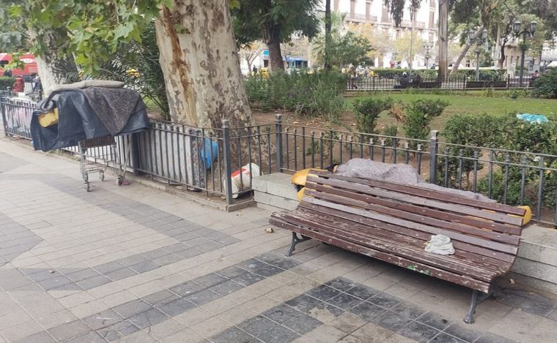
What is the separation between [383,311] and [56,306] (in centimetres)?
273

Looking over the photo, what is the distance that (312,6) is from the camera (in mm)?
19266

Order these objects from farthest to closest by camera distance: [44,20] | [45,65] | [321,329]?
1. [45,65]
2. [44,20]
3. [321,329]

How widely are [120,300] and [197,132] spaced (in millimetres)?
3288

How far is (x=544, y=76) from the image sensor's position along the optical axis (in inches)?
775

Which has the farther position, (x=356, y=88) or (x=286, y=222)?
(x=356, y=88)

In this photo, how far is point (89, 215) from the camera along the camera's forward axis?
681cm

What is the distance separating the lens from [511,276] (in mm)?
4379

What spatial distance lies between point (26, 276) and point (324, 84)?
967cm

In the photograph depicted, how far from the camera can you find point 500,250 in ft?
12.3

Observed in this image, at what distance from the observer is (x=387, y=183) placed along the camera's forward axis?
4734 millimetres

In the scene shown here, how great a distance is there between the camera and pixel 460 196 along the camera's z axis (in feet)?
13.9

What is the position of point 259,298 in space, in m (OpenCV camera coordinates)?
(-0.17, 1.09, 4.19)

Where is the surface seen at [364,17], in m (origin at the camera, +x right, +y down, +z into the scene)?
(14.06, -25.24, 79.50)

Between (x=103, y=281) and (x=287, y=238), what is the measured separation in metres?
2.08

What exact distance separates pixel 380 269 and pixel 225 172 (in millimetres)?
2818

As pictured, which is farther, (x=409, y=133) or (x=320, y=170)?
(x=409, y=133)

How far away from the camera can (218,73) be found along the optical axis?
7.72m

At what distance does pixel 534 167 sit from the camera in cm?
435

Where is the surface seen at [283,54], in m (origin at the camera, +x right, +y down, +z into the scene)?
(0.68, -14.61, 60.69)

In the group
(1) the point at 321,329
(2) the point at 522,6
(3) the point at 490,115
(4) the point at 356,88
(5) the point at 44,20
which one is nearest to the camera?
(1) the point at 321,329

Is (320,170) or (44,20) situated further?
(44,20)

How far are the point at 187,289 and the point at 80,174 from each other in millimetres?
6038
